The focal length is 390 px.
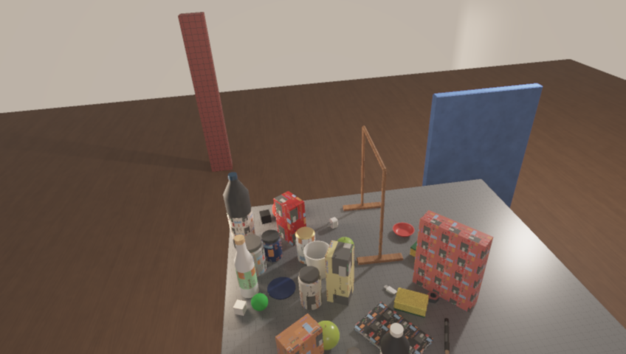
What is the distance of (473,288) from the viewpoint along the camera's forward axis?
3.656ft

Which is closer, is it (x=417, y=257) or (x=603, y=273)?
(x=417, y=257)

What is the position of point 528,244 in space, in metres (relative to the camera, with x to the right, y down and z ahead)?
(0.780, 0.244, 1.400)

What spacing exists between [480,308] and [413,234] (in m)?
0.371

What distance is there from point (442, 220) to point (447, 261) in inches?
4.88

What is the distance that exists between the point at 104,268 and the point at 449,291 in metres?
2.295

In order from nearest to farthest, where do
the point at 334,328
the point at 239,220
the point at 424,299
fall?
the point at 334,328
the point at 424,299
the point at 239,220

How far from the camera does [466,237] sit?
3.481ft

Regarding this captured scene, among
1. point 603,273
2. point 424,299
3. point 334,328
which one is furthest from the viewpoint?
point 603,273

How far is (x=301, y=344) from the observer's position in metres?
0.924

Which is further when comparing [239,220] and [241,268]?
[239,220]

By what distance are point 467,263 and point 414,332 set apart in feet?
0.815

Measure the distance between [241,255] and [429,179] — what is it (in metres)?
1.380

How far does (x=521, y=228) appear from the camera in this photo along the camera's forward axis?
1.473m

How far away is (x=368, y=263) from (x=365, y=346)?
1.050ft

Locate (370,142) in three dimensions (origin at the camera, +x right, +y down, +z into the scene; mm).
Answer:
(198, -117, 1322)

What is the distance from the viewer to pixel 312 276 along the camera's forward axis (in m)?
1.146

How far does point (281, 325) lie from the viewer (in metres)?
1.162

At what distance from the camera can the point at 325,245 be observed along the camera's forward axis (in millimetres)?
1307

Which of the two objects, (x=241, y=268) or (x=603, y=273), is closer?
(x=241, y=268)

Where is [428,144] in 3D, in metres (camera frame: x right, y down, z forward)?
(0.633, -0.180, 2.123)

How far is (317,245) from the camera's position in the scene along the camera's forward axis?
1.323 meters

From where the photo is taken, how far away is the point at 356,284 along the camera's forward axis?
1283 millimetres
